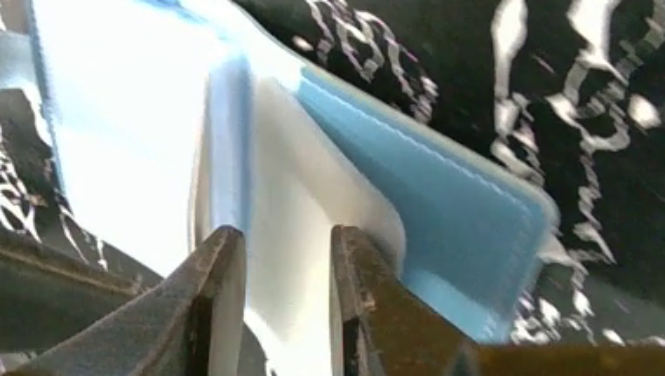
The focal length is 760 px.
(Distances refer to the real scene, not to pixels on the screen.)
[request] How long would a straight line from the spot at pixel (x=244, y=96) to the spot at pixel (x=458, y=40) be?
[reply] About 5.9cm
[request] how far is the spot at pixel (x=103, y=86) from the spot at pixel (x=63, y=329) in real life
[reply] About 7.4cm
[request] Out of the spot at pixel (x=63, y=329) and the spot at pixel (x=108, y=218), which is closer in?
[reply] The spot at pixel (x=63, y=329)
